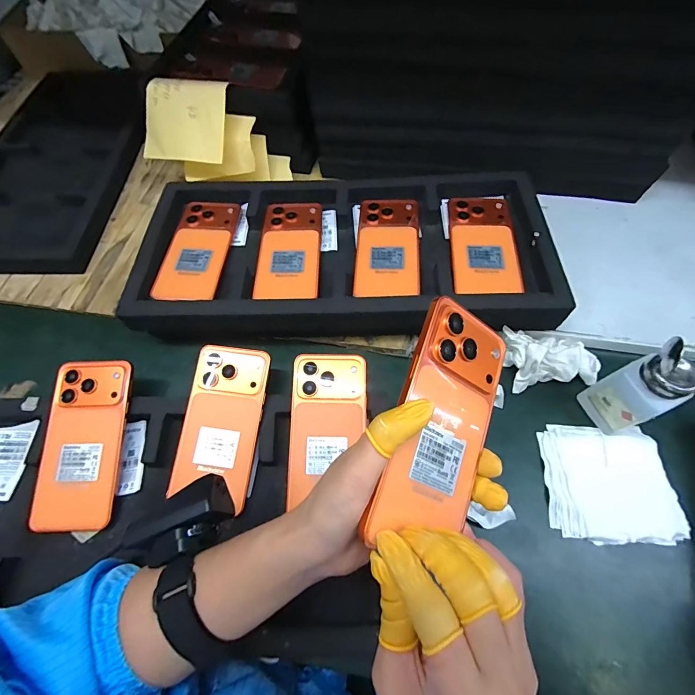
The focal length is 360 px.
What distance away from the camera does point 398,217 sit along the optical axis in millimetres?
461

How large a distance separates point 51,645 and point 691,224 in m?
0.803

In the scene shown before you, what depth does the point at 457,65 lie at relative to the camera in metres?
0.445

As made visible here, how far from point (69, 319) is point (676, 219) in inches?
33.42

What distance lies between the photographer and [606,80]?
427 millimetres

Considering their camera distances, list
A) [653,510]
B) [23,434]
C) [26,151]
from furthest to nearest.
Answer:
1. [26,151]
2. [23,434]
3. [653,510]

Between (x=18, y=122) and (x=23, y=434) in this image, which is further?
(x=18, y=122)

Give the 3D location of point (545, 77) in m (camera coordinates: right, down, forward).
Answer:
(0.240, -0.327, 0.438)

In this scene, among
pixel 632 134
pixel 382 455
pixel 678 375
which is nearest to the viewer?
pixel 382 455

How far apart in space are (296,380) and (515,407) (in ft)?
0.827

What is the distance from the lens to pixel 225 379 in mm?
372

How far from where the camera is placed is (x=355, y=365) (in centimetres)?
37.9

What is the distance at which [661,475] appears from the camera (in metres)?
0.374

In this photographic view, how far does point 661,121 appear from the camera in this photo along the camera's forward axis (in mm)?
443

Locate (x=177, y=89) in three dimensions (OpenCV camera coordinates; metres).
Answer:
(-0.237, -0.359, 0.505)

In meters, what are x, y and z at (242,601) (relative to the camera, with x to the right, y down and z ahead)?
(-0.062, 0.149, 0.213)

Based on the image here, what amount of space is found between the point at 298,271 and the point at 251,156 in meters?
0.223

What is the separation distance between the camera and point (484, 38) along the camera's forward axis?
0.421 meters

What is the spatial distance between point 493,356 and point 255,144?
1.559 feet

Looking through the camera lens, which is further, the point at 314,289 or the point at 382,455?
the point at 314,289

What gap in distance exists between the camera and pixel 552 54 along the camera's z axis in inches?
16.55

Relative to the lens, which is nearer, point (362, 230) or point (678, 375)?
point (678, 375)

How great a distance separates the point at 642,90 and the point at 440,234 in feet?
0.922
